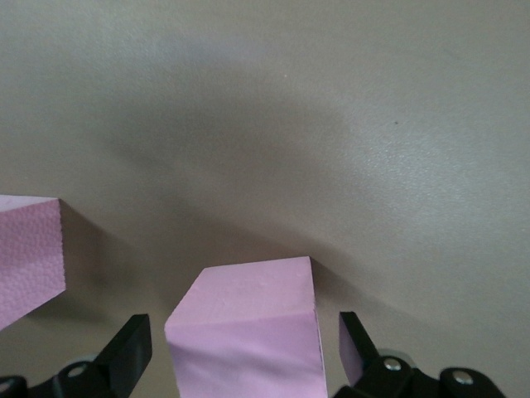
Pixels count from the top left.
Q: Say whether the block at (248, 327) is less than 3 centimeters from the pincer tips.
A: No.
